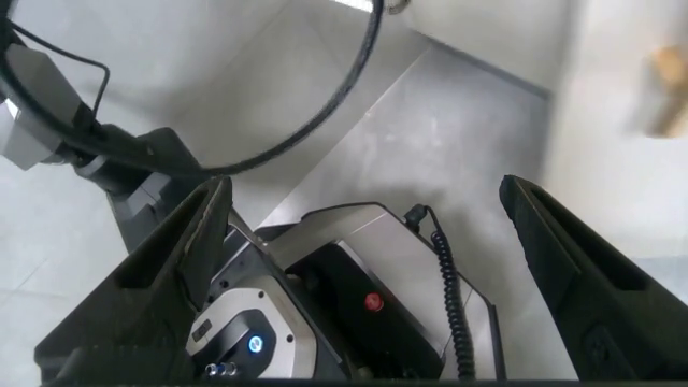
Of the point at (114, 45) and the point at (300, 22), the one farther from the camera is the point at (300, 22).
A straight line from the point at (544, 109) to the point at (468, 98) would be 174 millimetres long.
In this image, the depth of the point at (62, 172) is roughly 591 millimetres.
Out of the point at (468, 98) and the point at (103, 24), the one further from the camera is the point at (468, 98).
The camera is separated from the point at (661, 260) by 598 millimetres.
Looking through the camera, the point at (544, 109) is about 790 millimetres away.
The straight-line distance between the point at (661, 260) and the point at (62, 172) is 1029 millimetres.
